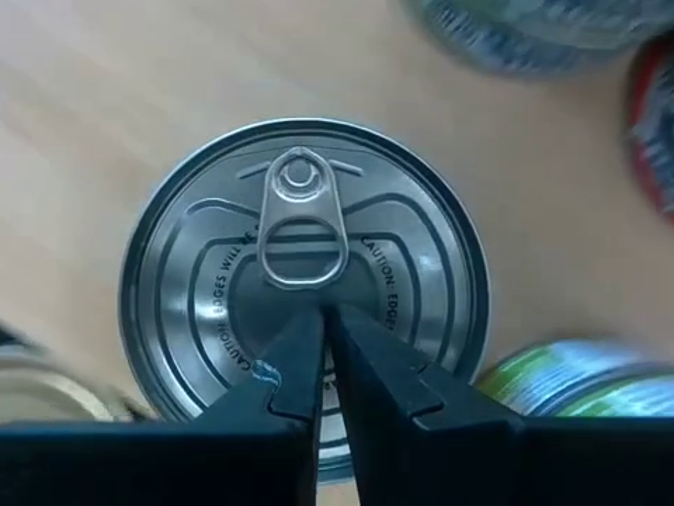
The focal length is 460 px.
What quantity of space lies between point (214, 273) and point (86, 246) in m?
0.043

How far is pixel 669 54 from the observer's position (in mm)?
121

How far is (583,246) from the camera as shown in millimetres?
142

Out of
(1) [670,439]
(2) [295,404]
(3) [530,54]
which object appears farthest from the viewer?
(3) [530,54]

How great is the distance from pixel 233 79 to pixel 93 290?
0.075 m

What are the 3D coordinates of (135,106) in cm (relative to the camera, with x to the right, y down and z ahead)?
(-5.9, -4.3, 12.8)

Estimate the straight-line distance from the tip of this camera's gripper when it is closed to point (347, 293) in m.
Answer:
0.018

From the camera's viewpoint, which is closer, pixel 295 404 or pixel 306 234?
pixel 295 404

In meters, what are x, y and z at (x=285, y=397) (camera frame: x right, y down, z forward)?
(-0.007, 0.020, 0.063)

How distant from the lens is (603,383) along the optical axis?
0.117 m

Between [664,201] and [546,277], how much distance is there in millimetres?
36

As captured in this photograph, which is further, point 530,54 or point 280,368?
point 530,54

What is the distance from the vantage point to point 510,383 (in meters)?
0.131

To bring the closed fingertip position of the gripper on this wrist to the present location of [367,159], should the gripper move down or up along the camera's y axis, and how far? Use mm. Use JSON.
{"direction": "up", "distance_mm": 44}

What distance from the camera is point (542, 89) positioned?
5.33 inches

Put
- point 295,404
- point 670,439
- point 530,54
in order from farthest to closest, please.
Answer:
1. point 530,54
2. point 295,404
3. point 670,439

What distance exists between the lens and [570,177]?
5.48 inches

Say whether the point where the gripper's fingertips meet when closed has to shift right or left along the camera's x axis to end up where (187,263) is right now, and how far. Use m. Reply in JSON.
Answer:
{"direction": "left", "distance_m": 0.041}

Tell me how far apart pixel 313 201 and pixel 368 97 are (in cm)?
3.6

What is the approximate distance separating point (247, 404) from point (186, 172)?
79 millimetres

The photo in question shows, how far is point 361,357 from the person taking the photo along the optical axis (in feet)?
0.262

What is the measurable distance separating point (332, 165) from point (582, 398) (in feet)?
0.278

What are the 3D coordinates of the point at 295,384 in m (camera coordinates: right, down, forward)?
(-0.006, 0.019, 0.067)

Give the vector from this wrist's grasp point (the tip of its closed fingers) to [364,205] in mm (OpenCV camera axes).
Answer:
(7, -32, 15)

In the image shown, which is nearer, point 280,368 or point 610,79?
point 280,368

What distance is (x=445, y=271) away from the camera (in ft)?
0.420

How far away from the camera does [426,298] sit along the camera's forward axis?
0.127 metres
